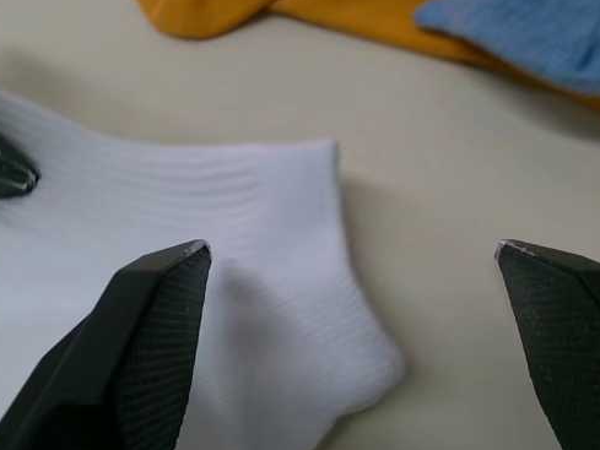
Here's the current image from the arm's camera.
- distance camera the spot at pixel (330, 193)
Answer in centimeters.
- ~11.5 centimeters.
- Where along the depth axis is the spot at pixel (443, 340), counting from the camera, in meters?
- ~0.102 meters.
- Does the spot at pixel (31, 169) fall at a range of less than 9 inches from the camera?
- Yep.
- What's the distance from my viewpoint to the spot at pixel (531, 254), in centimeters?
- ~8.9 centimeters.
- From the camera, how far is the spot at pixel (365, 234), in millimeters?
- ~119 millimeters.
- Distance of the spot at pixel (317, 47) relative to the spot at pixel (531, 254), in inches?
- ~4.4 inches.
